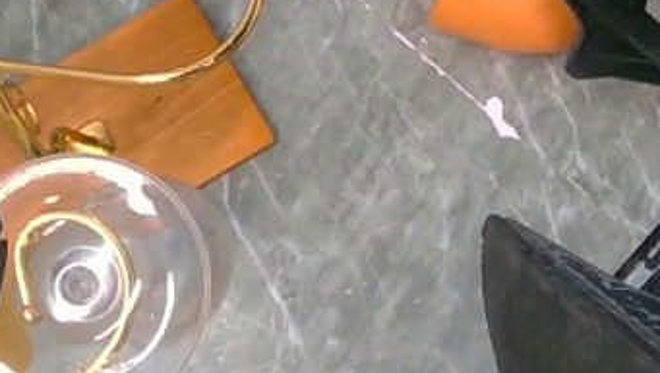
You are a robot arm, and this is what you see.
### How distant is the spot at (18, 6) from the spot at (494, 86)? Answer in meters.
about 0.33 meters

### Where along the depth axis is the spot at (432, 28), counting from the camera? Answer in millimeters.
about 567 millimeters

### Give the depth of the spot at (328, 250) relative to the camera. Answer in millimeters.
about 556 millimeters

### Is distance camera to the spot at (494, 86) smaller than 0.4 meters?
no

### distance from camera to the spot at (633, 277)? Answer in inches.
about 22 inches

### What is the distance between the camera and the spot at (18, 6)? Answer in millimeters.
about 566 millimeters

